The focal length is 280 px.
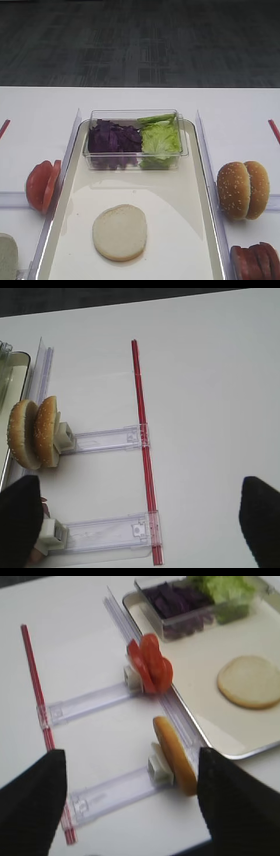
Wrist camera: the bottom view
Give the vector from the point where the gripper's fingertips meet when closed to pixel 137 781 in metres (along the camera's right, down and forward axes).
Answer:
(0.001, 0.057, 0.227)

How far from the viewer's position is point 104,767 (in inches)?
14.21

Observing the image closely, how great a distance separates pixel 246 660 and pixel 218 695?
0.235 feet

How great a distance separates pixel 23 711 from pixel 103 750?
13.9cm

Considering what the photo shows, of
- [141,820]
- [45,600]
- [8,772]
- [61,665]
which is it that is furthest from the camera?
[45,600]

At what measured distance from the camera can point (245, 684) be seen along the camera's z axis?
39.9 centimetres

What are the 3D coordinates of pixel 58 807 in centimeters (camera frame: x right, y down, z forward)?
(-3.1, 3.5, 11.0)

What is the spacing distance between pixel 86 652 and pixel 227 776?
41.7 cm

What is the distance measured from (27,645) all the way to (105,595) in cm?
18.4

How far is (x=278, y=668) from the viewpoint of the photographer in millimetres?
414

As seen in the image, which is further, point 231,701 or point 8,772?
point 231,701

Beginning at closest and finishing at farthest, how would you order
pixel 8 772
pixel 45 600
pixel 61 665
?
1. pixel 8 772
2. pixel 61 665
3. pixel 45 600

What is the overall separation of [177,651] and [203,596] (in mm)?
113

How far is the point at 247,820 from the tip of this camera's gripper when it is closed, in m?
0.055

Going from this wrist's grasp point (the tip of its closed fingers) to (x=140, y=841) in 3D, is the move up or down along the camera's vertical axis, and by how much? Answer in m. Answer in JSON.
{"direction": "down", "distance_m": 0.112}

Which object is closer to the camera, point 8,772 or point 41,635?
point 8,772

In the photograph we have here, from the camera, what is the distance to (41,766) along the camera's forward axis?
0.099 meters

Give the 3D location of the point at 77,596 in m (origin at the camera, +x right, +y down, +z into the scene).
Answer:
(-0.125, -0.237, 0.557)

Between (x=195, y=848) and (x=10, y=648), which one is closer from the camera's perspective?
(x=195, y=848)

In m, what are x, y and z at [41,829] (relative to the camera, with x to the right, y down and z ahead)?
(-0.031, 0.036, 0.093)

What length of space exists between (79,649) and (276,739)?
326 millimetres

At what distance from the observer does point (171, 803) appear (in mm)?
334

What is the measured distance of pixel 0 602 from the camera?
0.563 m

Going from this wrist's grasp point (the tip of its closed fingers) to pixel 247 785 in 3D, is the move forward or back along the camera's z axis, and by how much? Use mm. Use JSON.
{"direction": "back", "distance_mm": 35}

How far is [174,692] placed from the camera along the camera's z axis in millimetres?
395

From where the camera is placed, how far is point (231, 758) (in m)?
0.339

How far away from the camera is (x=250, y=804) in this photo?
0.076m
